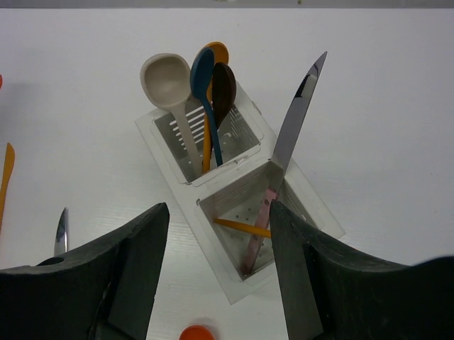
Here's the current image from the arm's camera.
Q: In a left-right flipped copy of this picture, which side would the silver knife located at (x=294, y=120) be on relative to the blue spoon located at (x=202, y=67), left or right?
A: Left.
Q: Would the silver knife located at (x=294, y=120) survive a crop that discards everything to the left of the gripper?
A: Yes.
